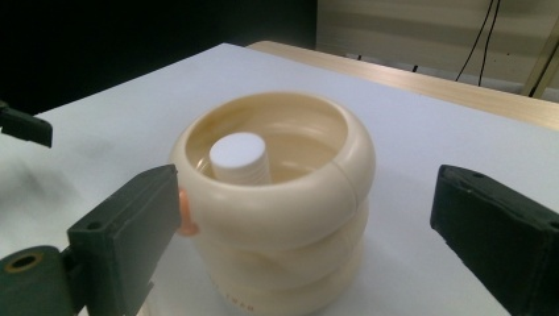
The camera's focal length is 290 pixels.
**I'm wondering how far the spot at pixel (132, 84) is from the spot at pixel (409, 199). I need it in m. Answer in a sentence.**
The spot at pixel (409, 199) and the spot at pixel (132, 84) sit about 0.436 m from each other.

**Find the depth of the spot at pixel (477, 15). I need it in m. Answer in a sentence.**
The spot at pixel (477, 15) has a depth from the camera of 1.116 m.

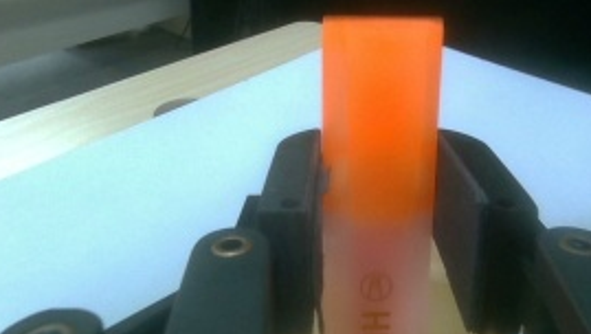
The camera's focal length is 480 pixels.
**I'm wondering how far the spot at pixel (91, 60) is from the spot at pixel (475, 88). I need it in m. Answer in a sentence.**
The spot at pixel (475, 88) and the spot at pixel (91, 60) sit about 1.796 m from each other.

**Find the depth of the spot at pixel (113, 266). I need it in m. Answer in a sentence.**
The spot at pixel (113, 266) has a depth from the camera of 0.233 m.

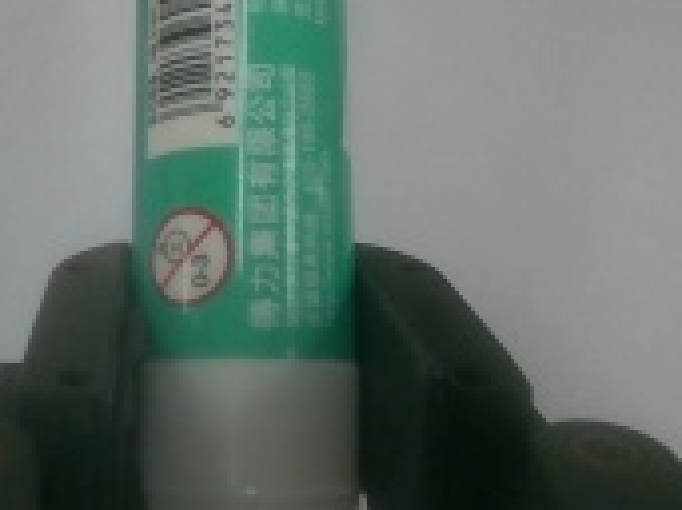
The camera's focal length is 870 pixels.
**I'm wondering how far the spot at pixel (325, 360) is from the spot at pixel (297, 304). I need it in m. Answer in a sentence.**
The spot at pixel (297, 304) and the spot at pixel (325, 360) sit about 0.006 m from each other.

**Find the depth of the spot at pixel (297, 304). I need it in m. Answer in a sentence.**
The spot at pixel (297, 304) has a depth from the camera of 0.076 m.

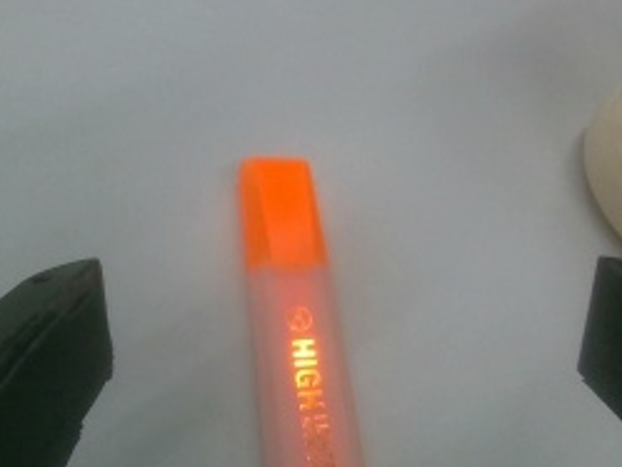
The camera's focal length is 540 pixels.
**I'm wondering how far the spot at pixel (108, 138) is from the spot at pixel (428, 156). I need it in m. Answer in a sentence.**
The spot at pixel (428, 156) and the spot at pixel (108, 138) sit about 0.116 m from each other.

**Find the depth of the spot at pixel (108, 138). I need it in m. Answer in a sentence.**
The spot at pixel (108, 138) has a depth from the camera of 0.179 m.

